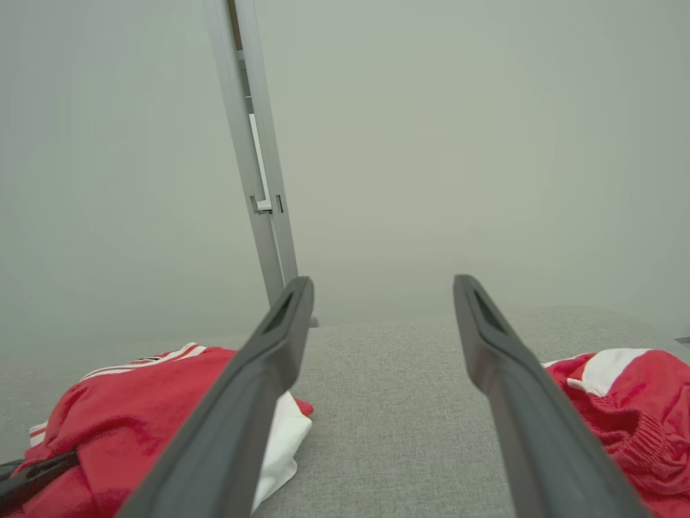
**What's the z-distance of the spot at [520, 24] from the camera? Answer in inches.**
About 22.7 in.

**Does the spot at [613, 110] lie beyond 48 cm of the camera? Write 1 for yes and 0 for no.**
1

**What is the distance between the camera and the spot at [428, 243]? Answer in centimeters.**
About 71.1 cm.

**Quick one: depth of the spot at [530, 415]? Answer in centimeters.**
About 6.5 cm.

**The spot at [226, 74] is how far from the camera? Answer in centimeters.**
About 64.0 cm.

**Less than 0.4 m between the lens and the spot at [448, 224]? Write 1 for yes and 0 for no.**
0

